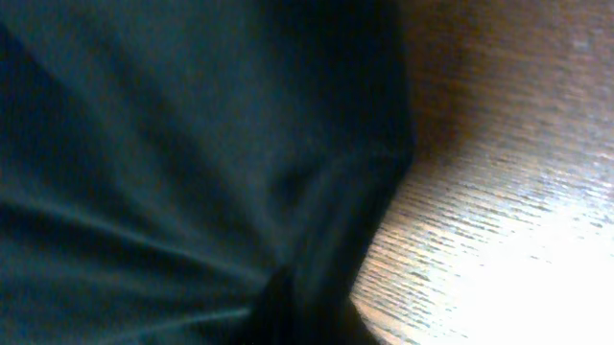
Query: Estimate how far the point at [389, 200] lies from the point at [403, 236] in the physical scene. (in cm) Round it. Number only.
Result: 1
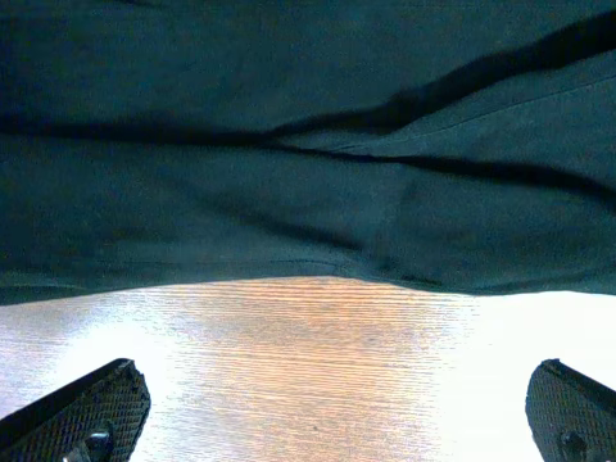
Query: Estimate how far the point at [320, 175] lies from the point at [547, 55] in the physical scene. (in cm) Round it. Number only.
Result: 13
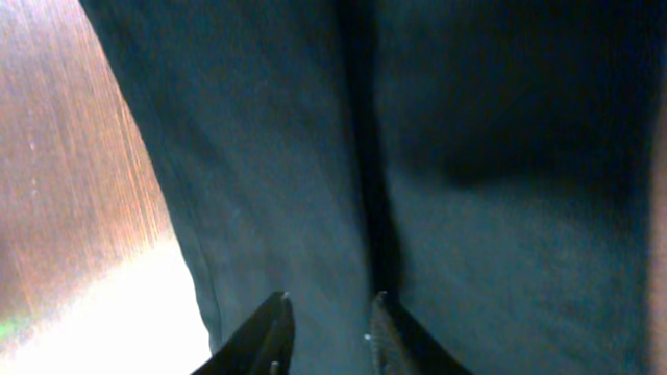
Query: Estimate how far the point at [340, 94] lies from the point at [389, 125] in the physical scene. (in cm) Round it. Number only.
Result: 2
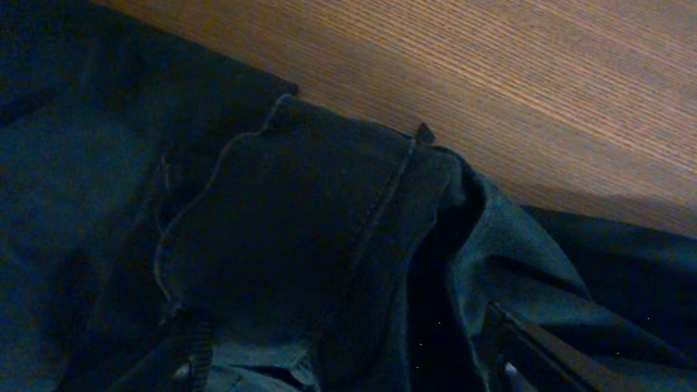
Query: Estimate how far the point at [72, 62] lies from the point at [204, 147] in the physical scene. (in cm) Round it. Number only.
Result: 9
